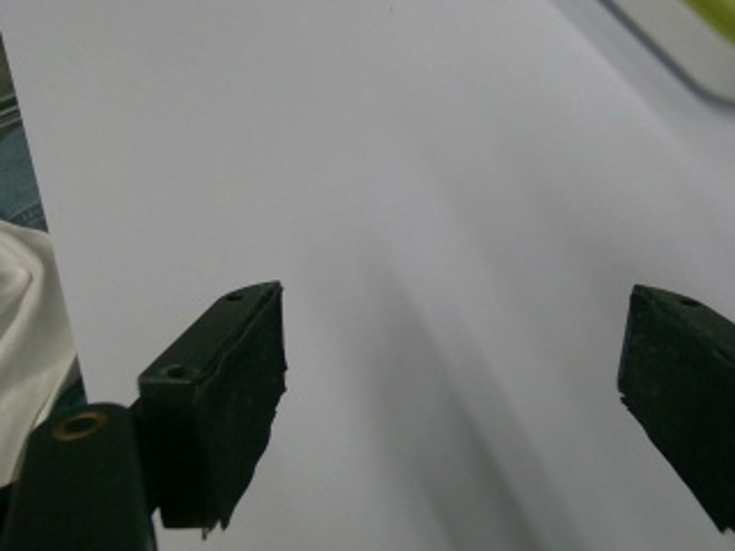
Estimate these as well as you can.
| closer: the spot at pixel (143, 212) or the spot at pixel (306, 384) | the spot at pixel (306, 384) |
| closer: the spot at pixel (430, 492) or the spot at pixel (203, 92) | the spot at pixel (430, 492) |
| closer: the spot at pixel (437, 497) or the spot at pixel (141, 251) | the spot at pixel (437, 497) |
